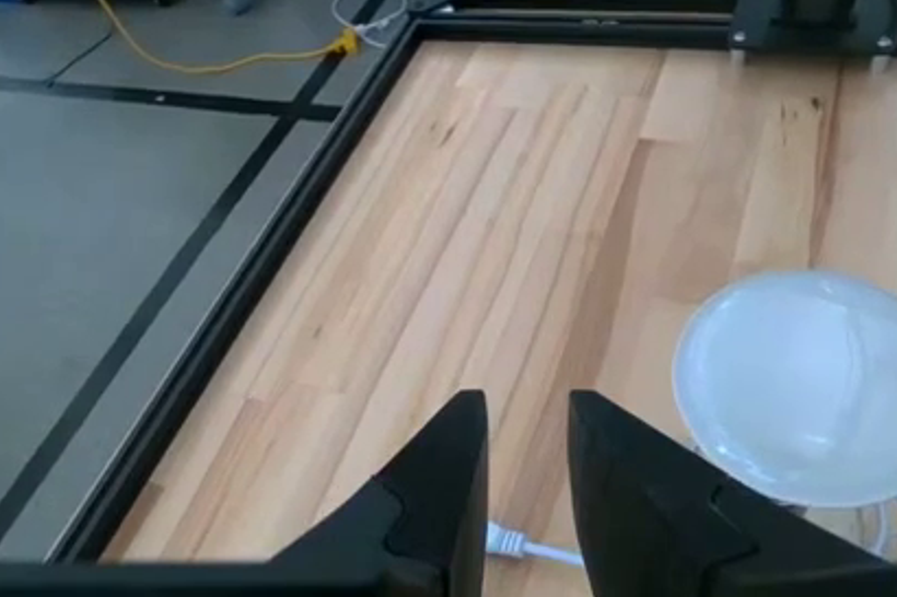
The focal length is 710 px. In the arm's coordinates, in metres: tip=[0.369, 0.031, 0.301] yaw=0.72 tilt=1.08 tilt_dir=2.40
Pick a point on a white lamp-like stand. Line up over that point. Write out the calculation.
White lamp-like stand: at (814, 379)
Spot straight below the gripper: below the image
Error right in the image ≈ 0.087 m
Error up in the image ≈ 0.084 m
Image right, in the arm's axes = (cos(yaw), sin(yaw)) = (cos(0.72), sin(0.72)) = (0.752, 0.659)
Image up, in the arm's axes = (-sin(yaw), cos(yaw)) = (-0.659, 0.752)
Move = error right × image right + error up × image up = 0.087 × (0.752, 0.659) + 0.084 × (-0.659, 0.752) = (0.010, 0.121) m
New position = tip + move = (0.369, 0.031) + (0.010, 0.121) = (0.379, 0.152) m
Length of the move = √(0.010² + 0.121²) = 0.121 m
Lined up before the move (within 0.02 m)? 0.121 ≥ 0.02, so no
